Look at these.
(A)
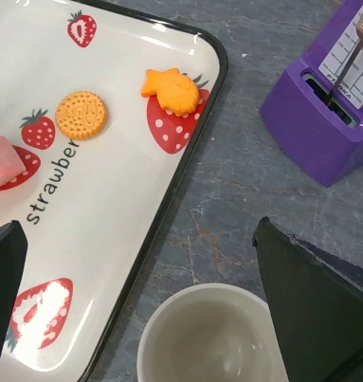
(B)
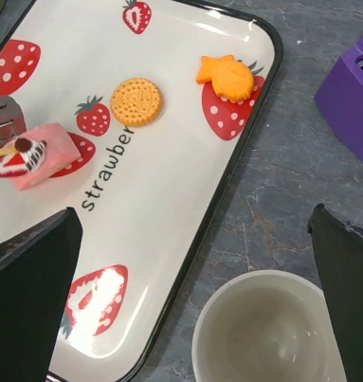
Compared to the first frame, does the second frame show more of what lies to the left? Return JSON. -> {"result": "yes"}
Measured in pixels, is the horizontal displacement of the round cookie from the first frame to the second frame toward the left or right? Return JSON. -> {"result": "right"}
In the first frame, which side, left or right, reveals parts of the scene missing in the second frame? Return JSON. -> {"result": "right"}
